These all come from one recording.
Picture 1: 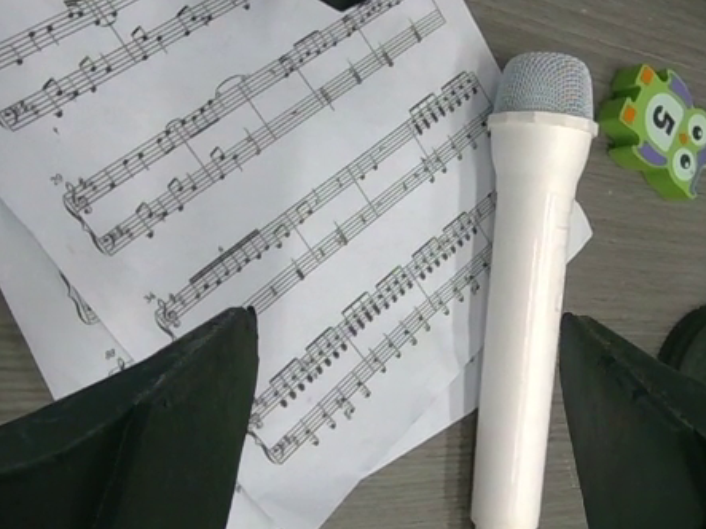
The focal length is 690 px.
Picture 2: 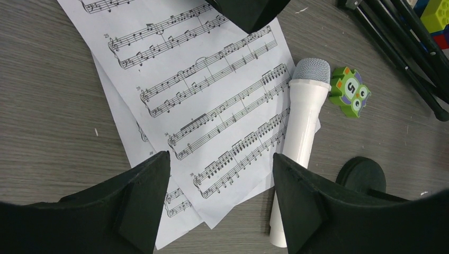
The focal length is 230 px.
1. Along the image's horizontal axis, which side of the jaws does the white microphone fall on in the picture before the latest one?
Right.
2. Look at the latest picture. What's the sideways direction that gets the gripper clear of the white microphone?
Left.
